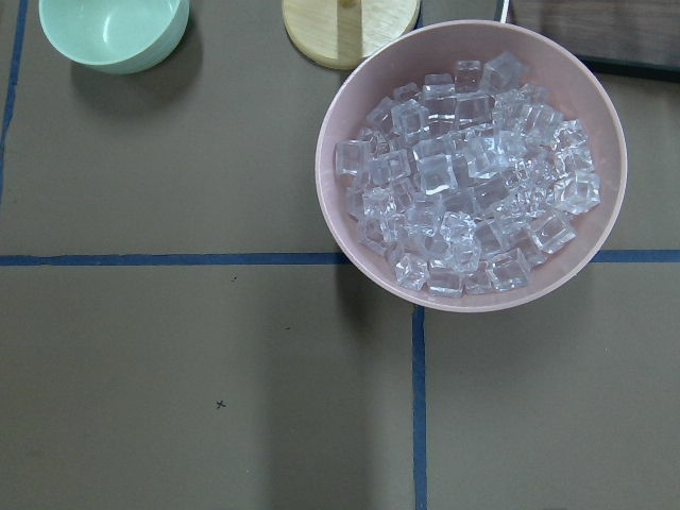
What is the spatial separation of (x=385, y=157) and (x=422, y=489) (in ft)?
0.855

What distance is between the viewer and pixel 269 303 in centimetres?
42.5

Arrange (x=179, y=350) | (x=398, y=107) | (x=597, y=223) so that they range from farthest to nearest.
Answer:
(x=179, y=350), (x=398, y=107), (x=597, y=223)

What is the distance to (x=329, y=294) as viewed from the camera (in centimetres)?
42.0

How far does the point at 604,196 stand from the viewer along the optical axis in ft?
1.082

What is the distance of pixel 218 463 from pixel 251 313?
0.126 meters

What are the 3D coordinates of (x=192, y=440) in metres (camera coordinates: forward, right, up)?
(0.415, -0.125, -0.158)

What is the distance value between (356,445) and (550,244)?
0.217 metres

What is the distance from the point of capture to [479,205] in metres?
0.354

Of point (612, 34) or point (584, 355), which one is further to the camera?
point (612, 34)

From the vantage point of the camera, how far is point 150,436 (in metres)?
0.420

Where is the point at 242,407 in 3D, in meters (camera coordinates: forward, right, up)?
(0.414, -0.083, -0.130)

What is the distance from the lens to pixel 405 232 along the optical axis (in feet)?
1.178

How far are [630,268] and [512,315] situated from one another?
101mm

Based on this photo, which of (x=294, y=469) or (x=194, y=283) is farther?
(x=194, y=283)

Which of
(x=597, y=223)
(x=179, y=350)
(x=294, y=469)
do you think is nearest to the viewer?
(x=597, y=223)

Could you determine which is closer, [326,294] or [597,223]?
[597,223]

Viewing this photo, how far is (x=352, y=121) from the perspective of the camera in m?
0.367

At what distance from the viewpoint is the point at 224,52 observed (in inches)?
18.43

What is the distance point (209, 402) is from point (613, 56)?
0.451 metres

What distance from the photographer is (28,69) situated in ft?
1.617

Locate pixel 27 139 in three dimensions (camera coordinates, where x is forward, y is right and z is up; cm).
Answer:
(48.0, -30.8, 11.1)

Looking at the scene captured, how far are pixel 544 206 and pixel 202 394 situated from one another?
31.3 cm
